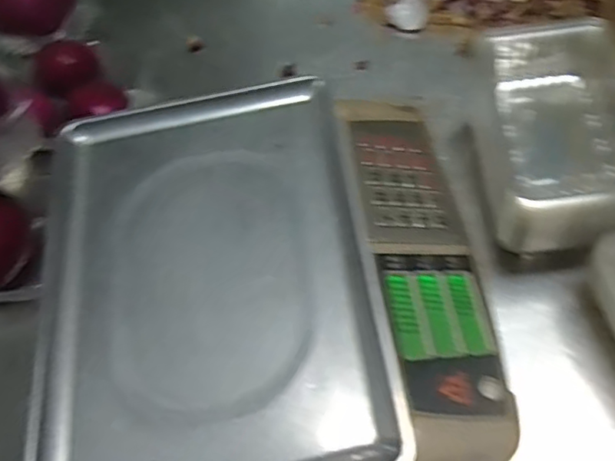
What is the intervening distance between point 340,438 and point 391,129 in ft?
0.983

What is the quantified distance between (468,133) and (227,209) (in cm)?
25.0

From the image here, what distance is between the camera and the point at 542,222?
0.493 meters

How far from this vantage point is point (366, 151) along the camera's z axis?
568 millimetres

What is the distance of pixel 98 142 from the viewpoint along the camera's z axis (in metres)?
0.580

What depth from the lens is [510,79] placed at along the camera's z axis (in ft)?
1.849

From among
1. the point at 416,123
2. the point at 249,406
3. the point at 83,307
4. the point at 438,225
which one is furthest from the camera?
the point at 416,123

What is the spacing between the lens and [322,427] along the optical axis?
443 mm

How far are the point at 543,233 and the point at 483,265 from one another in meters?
0.072

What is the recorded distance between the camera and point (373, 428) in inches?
17.11

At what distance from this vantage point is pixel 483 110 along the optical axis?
561 millimetres

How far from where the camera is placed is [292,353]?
46.8 centimetres

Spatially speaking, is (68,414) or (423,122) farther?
(423,122)

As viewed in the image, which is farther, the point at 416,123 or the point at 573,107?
the point at 416,123

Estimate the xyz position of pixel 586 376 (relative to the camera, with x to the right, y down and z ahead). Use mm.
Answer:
(245, 125, 524)

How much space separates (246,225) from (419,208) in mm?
160

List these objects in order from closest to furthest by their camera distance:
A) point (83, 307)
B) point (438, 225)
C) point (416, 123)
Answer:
point (83, 307)
point (438, 225)
point (416, 123)

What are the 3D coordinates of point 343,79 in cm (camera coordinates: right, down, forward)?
(4.5, -18.2, 70.9)

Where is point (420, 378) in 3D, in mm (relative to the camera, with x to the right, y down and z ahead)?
(89, 110, 475)

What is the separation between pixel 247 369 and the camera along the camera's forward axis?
1.540ft

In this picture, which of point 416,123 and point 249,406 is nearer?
point 249,406

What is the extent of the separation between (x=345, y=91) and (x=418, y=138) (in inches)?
5.38

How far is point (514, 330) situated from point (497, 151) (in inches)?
6.42
